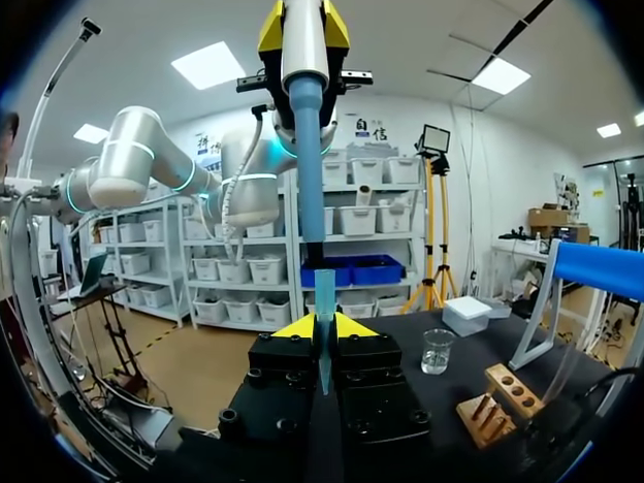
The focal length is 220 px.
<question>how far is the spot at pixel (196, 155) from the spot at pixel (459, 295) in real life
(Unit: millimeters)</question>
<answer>approximately 3822 mm</answer>
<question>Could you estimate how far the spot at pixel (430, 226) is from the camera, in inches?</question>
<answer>approximately 64.0 in</answer>
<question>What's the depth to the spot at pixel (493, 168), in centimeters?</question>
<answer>approximately 213.7 cm</answer>
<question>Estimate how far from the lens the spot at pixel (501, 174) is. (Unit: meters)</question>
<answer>approximately 2.134 m</answer>
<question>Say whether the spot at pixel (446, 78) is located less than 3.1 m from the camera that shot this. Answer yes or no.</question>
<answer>yes</answer>
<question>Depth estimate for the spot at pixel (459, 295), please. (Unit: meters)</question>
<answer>approximately 2.274 m</answer>
